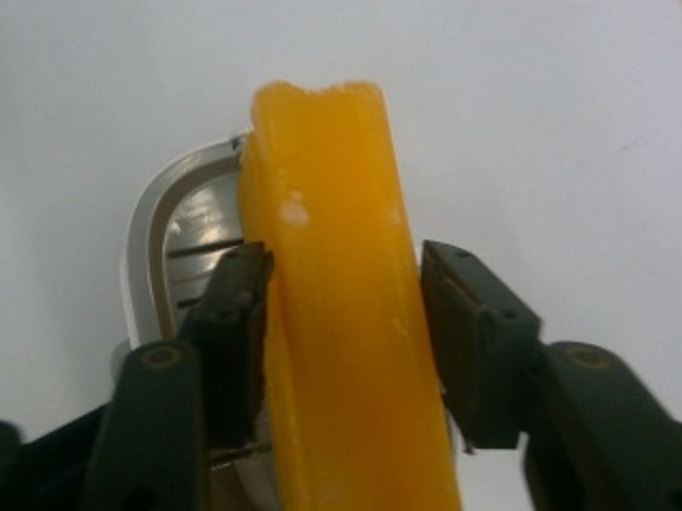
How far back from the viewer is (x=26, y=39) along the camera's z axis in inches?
7.46

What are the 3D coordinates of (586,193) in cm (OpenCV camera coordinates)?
(10.3, -2.6, 20.3)

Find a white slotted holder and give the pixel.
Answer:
(157, 240)

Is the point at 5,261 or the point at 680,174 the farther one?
the point at 680,174

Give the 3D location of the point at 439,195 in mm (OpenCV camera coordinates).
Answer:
(40, -25, 197)

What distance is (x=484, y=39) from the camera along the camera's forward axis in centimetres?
20.9

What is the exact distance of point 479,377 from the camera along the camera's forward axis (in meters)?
0.076

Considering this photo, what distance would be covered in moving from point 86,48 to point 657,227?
10.01 inches

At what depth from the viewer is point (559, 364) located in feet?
0.227

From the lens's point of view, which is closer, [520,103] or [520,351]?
[520,351]

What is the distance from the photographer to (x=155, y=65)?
19.3 cm

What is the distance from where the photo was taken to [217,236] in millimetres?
130

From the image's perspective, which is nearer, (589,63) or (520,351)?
(520,351)

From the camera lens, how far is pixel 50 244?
179 mm

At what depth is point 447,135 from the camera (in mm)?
201

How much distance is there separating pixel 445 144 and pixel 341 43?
2.49 inches

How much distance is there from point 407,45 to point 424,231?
0.272 ft

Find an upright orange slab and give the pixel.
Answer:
(345, 319)
